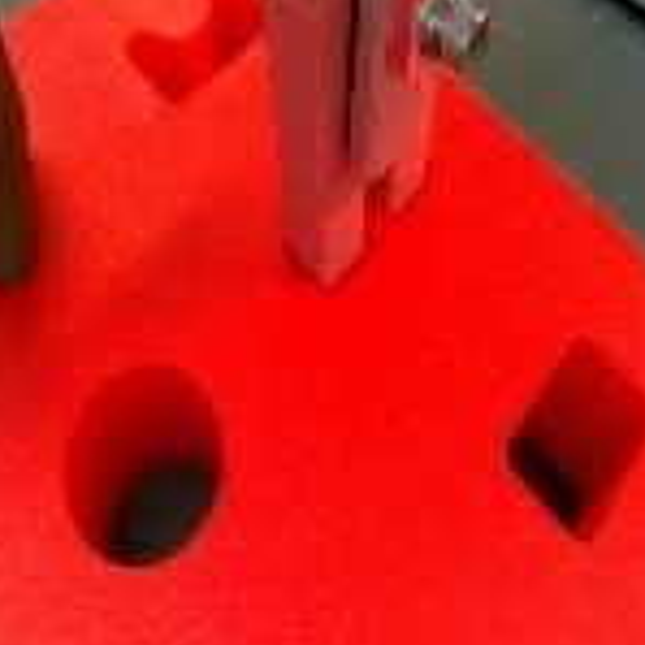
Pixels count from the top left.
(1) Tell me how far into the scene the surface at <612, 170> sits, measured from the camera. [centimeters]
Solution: Approximately 25.9 cm.
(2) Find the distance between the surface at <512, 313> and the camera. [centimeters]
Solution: The depth is 17.5 cm.
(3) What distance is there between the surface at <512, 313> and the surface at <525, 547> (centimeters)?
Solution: About 4.4 cm.
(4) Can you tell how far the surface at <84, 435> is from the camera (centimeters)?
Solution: Depth: 16.0 cm.
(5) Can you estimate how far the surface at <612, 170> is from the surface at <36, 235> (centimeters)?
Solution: Just about 20.6 cm.
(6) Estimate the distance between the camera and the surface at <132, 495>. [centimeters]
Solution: Estimated at 19.3 cm.
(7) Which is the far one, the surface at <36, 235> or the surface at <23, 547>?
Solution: The more distant is the surface at <36, 235>.
